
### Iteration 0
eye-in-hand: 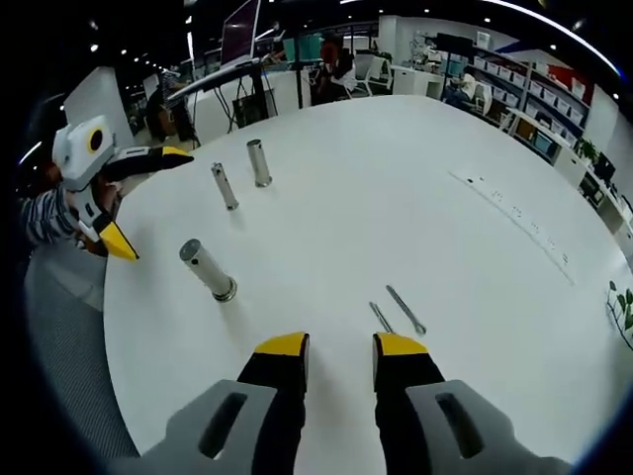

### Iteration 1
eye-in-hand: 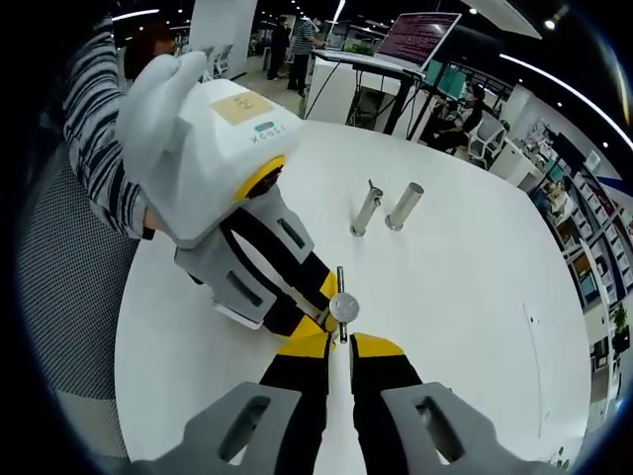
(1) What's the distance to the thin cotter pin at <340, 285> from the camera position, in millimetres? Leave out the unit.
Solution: 155
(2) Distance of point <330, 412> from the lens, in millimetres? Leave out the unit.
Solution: 128
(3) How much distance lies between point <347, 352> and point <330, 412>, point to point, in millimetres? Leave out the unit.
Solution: 56
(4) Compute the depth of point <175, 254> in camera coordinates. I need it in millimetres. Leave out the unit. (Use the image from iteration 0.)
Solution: 204
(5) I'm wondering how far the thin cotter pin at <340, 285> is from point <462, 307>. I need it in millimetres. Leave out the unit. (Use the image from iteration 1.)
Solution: 172
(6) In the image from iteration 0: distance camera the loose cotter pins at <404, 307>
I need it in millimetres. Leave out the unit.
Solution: 162
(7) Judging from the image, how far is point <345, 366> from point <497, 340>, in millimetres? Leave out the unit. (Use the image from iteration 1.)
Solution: 216
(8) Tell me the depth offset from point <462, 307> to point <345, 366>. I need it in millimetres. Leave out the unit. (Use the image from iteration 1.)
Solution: -57
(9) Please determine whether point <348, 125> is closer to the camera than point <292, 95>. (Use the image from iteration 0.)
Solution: Yes.
